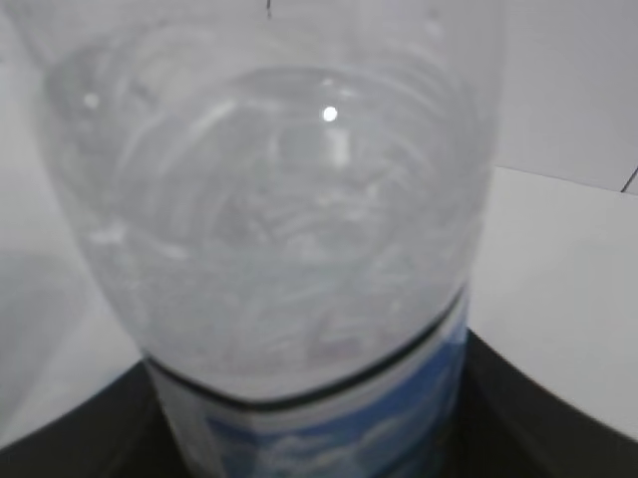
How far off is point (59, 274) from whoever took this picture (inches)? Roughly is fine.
13

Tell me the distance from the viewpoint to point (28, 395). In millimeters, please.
271

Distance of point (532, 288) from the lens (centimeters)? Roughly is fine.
40

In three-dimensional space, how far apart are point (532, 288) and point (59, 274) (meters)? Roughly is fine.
0.36

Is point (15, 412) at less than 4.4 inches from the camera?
Nope.

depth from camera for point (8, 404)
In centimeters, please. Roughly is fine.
26

